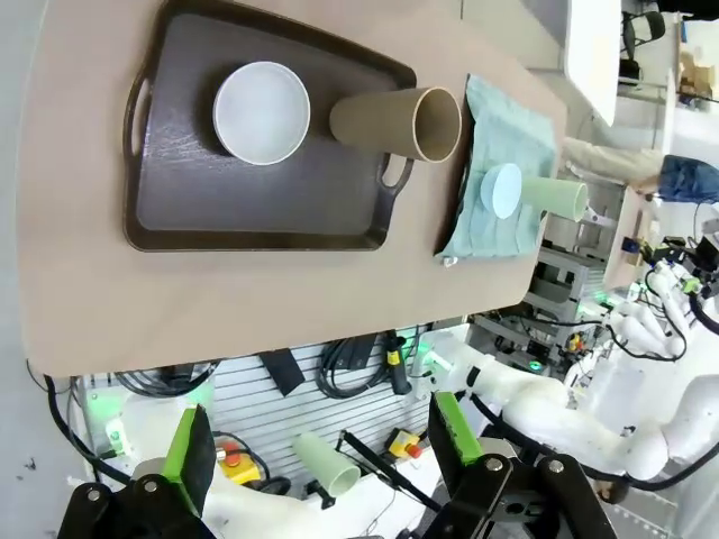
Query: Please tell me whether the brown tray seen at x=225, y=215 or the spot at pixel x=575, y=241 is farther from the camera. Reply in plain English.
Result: Seen from the camera, of the brown tray seen at x=225, y=215 and the spot at pixel x=575, y=241 the further one is the spot at pixel x=575, y=241.
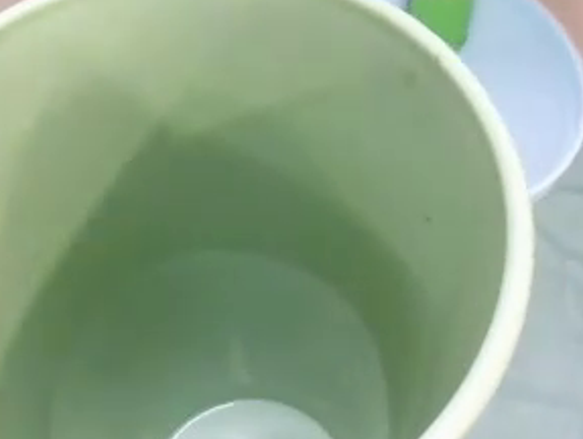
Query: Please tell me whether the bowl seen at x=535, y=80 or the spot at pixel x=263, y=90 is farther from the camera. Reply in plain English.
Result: Seen from the camera, of the bowl seen at x=535, y=80 and the spot at pixel x=263, y=90 the further one is the bowl seen at x=535, y=80.
